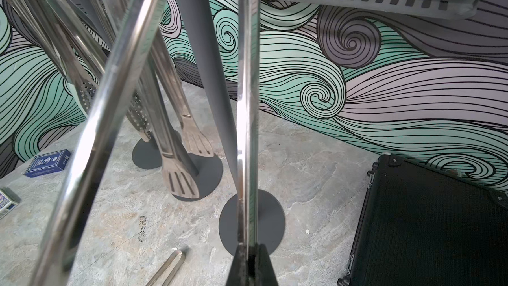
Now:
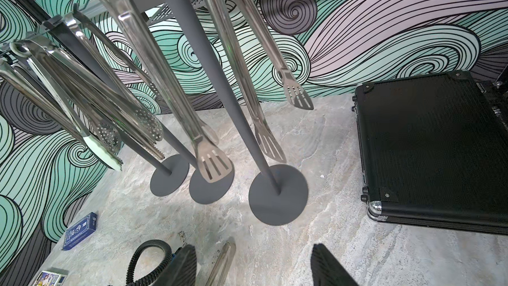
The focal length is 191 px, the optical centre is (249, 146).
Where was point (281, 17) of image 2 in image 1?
[334, 41]
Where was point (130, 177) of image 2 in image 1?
hidden
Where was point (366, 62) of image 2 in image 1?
[405, 130]
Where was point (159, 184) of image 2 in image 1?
[141, 154]
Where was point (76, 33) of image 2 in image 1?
out of view
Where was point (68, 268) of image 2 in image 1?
[22, 196]
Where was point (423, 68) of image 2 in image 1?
[462, 167]
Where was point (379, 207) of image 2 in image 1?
out of view
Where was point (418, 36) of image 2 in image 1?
[474, 134]
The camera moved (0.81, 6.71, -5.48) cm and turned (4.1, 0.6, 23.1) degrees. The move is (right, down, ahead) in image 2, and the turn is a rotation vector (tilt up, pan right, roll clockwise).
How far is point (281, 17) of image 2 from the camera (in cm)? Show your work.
Match in image 1: (334, 41)
Lens distortion: small, but non-square pixels can throw off triangulation
Estimated depth ≈ 47.2 cm
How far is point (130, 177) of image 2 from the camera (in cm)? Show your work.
Match in image 1: hidden, so can't triangulate
Estimated depth ≈ 65.5 cm
